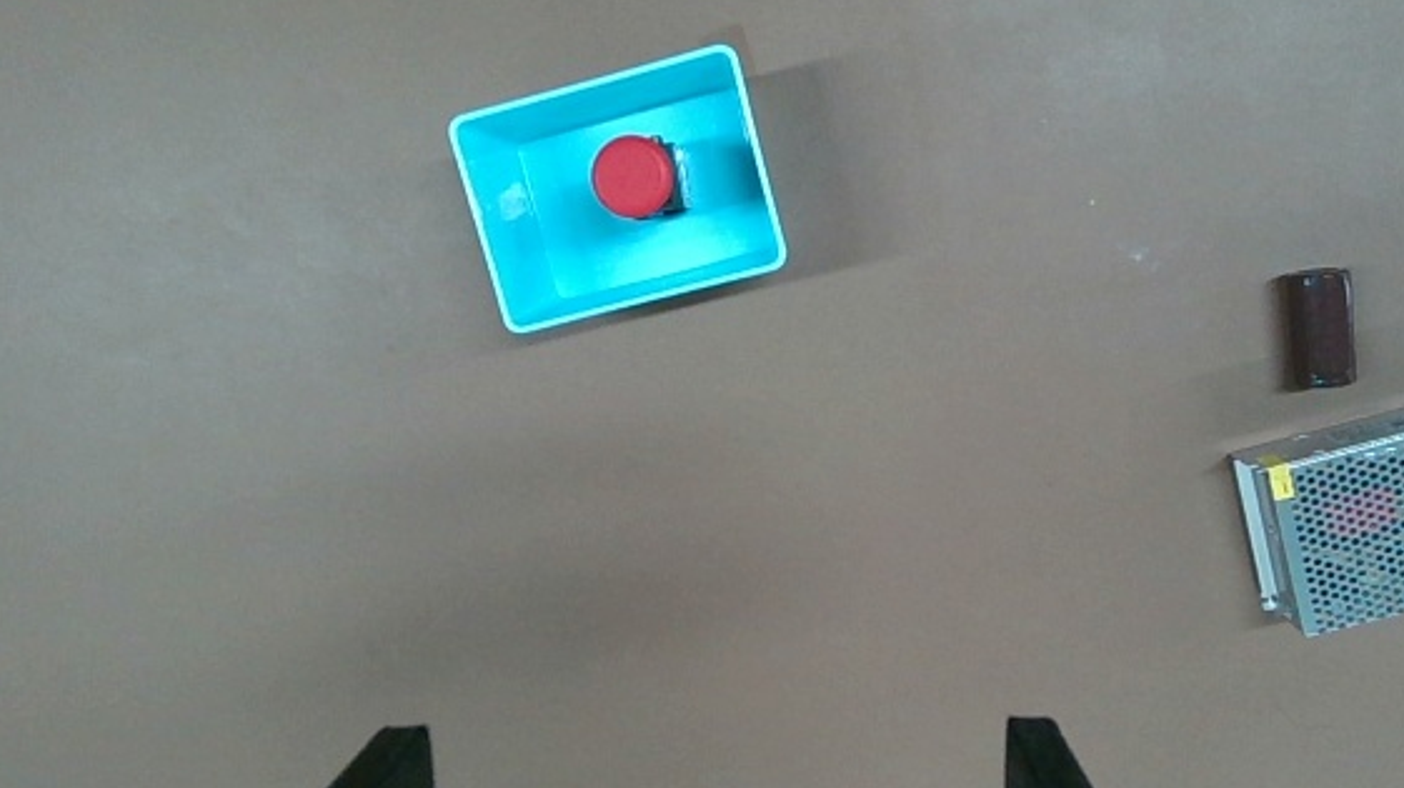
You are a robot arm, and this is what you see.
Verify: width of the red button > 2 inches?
Nope
